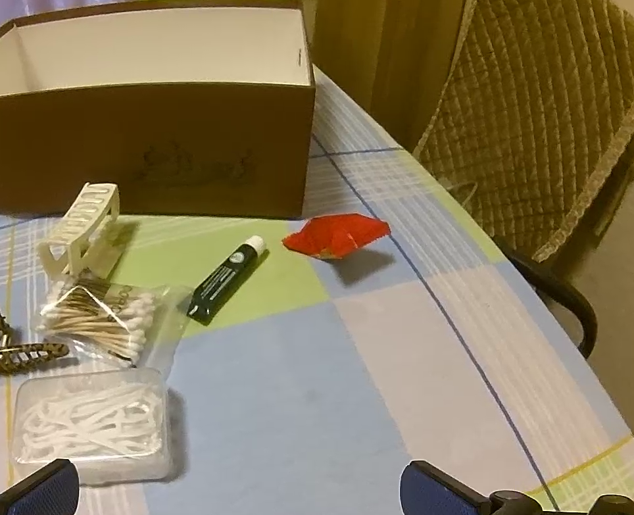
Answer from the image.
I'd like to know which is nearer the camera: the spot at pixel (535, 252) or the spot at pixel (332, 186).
the spot at pixel (332, 186)

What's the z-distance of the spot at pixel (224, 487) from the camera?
9.0 in

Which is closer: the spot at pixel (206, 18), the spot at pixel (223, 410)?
the spot at pixel (223, 410)

